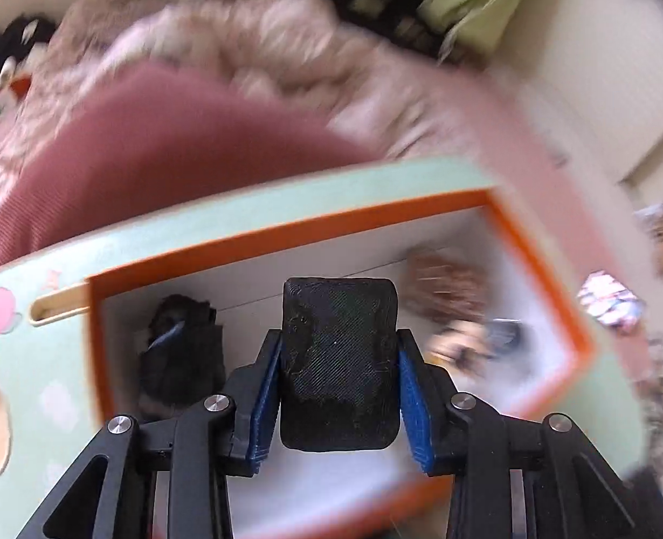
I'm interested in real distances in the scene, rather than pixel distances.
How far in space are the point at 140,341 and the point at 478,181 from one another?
0.321 metres

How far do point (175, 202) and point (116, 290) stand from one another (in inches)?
4.70

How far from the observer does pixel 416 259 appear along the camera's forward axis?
208 millimetres

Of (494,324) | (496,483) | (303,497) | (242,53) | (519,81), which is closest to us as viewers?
(496,483)

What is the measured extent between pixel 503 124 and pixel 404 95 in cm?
30.4

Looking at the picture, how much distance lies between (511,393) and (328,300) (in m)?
0.150

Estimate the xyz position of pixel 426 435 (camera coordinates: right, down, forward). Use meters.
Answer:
(0.022, 0.040, 0.069)

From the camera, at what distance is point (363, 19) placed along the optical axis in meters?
0.780

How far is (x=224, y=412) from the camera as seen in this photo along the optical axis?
0.244 ft

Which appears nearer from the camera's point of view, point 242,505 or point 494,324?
point 242,505

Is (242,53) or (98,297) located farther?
(242,53)

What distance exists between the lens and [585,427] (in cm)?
18.3

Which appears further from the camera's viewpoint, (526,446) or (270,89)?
(270,89)

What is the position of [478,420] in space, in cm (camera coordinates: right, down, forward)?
(3.5, 3.7, 6.9)

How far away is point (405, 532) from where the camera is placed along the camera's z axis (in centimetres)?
11.6

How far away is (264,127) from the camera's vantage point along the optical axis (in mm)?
262

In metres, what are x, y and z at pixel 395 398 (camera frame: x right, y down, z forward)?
(0.021, 0.043, 0.102)

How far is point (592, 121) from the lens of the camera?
1.822ft

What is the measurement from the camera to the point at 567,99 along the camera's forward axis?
601 millimetres

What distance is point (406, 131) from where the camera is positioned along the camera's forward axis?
551 mm

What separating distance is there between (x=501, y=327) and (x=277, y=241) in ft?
0.493

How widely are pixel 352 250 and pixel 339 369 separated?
97 mm

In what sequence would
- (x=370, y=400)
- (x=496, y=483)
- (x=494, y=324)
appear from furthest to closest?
(x=494, y=324) → (x=370, y=400) → (x=496, y=483)
